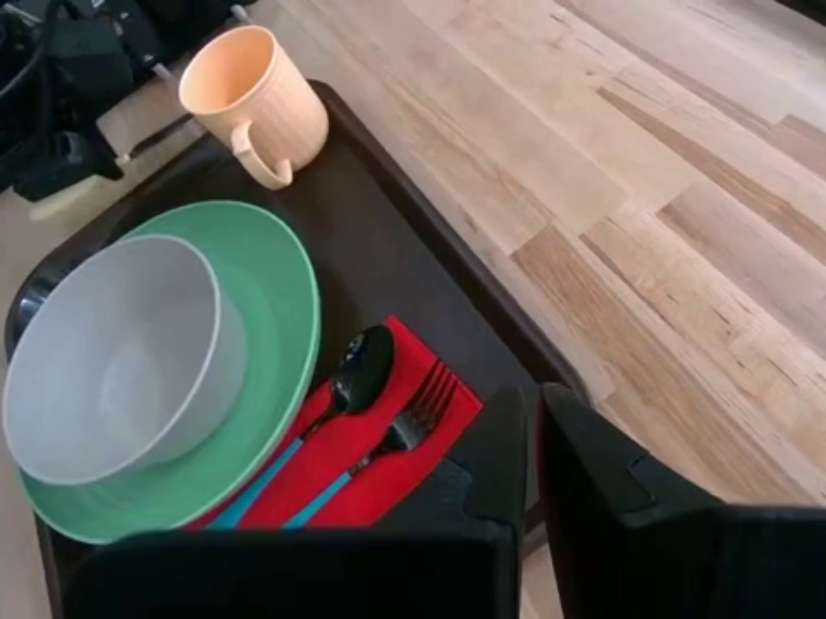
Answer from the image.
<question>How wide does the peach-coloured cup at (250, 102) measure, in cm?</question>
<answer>~7.8 cm</answer>
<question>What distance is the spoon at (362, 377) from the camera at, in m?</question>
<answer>~0.352 m</answer>
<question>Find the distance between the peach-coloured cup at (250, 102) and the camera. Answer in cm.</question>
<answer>~39.6 cm</answer>
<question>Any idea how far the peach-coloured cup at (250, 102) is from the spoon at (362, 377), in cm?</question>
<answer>~21.6 cm</answer>
